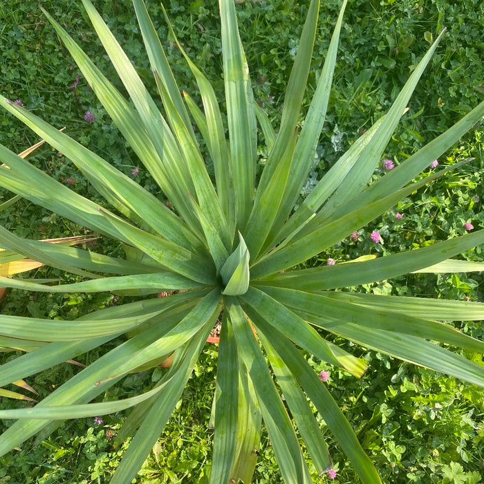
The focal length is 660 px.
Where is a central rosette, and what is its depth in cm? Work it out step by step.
Location: (236, 271)
Endpoints: (231, 295), (240, 233)
Size in the image = sqrt((240 - 231)^2 + (295 - 233)^2) = 63 px
Real size ≈ 10.0 cm
Distance from the camera = focal length * real size / size in the image = 660 * 10.0 / 63 = 104.8 cm
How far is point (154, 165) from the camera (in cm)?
125.7
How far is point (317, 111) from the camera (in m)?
1.244
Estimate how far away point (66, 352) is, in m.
1.115
